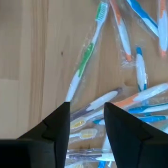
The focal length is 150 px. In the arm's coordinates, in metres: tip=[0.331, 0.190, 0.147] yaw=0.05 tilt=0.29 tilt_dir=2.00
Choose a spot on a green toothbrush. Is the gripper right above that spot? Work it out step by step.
Green toothbrush: pixel (85, 56)
Spot straight below the gripper: (90, 85)
Offset right in the picture ≈ -0.009 m
Offset up in the picture ≈ 0.049 m
Picture right, in the arm's axes = (cos(yaw), sin(yaw)) = (cos(0.05), sin(0.05)) = (0.999, 0.050)
Picture up, in the arm's axes = (-sin(yaw), cos(yaw)) = (-0.050, 0.999)
Move = offset right × picture right + offset up × picture up = -0.009 × (0.999, 0.050) + 0.049 × (-0.050, 0.999) = (-0.011, 0.049) m
Goal = tip + move = (0.331, 0.190) + (-0.011, 0.049) = (0.320, 0.239) m
Distance to move = √((-0.011)² + 0.049²) = 0.050 m
Lined up (within 0.02 m)? 0.050 ≥ 0.02, so no
